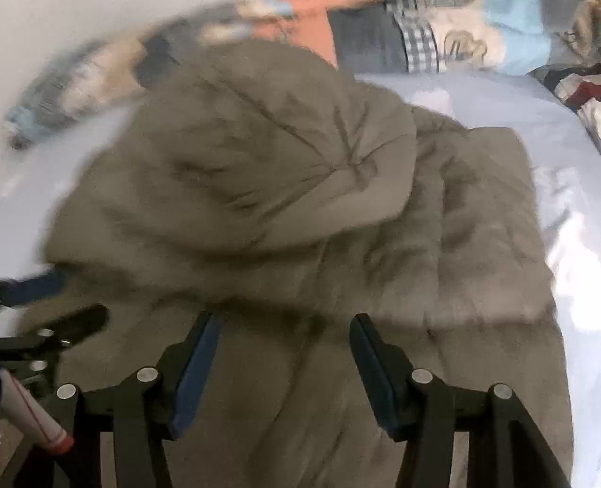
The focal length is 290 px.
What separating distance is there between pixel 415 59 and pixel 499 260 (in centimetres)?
38.8

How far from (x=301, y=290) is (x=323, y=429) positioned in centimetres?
8.7

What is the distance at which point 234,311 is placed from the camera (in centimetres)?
18.3

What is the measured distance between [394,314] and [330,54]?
1.389 ft

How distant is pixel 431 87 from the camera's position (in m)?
0.39

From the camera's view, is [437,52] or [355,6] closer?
[437,52]

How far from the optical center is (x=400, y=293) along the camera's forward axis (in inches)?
6.97

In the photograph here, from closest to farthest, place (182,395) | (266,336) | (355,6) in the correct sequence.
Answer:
(182,395) → (266,336) → (355,6)

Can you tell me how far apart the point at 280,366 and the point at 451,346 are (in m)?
0.10

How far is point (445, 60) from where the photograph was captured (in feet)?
1.24

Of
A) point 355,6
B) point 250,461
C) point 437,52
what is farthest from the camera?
point 355,6

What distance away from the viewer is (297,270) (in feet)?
0.62

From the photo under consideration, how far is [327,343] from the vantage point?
165 mm

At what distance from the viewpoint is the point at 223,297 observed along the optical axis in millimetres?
188

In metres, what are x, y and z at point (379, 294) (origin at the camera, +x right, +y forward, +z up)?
(0.050, 0.179, -0.032)

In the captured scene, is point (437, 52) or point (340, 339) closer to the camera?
point (340, 339)

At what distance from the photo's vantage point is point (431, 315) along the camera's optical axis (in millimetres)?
165

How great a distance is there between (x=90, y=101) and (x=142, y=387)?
77.0 centimetres

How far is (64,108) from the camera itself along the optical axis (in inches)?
20.32

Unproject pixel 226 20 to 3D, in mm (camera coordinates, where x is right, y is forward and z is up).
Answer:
(-138, 434, 443)

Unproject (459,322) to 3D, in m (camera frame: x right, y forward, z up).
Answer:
(0.101, 0.160, -0.049)

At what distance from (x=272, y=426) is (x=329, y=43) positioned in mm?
508

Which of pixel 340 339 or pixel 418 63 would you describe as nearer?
pixel 340 339
